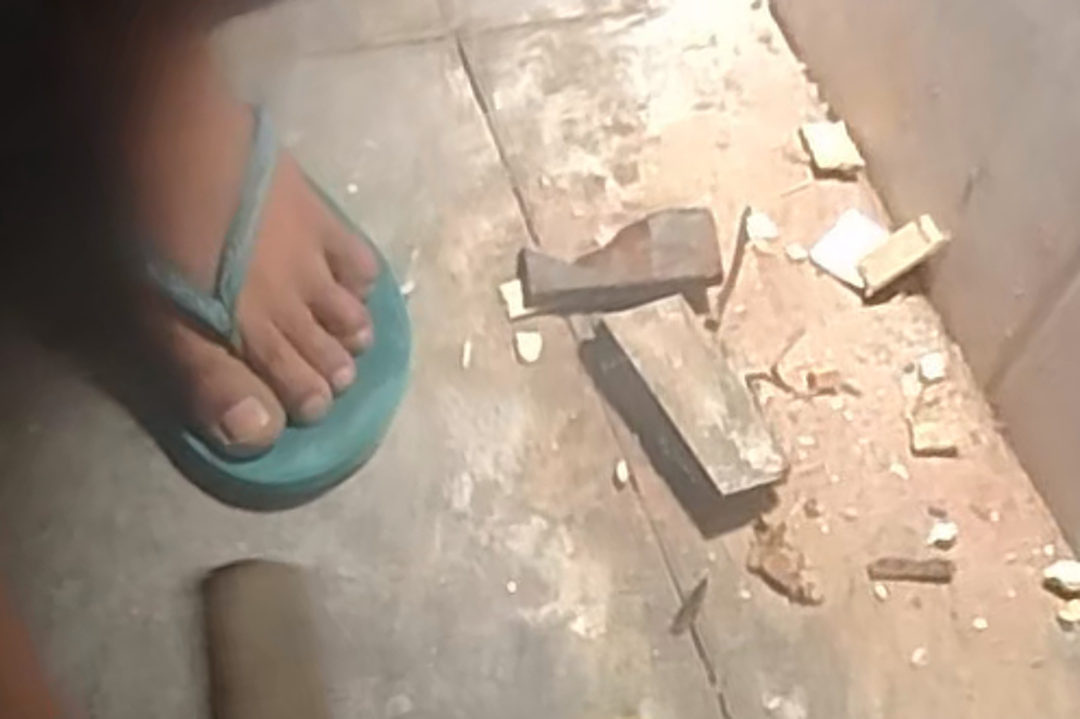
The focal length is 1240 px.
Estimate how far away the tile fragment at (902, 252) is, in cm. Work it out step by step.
Opposite edges: (858, 290), (938, 225)
Physical span ≈ 4.2 cm
Apparent span = √((938 − 858)² + (290 − 225)²) = 103 px
Depth = focal length × physical span / apparent span = 1240 × 4.2 / 103 = 50.6 cm
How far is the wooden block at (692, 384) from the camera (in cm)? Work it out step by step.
Opposite edges: (638, 306), (767, 487)
Physical span ≈ 8.5 cm
Apparent span = √((767 − 638)² + (487 − 306)²) = 222 px
Depth = focal length × physical span / apparent span = 1240 × 8.5 / 222 = 47.5 cm
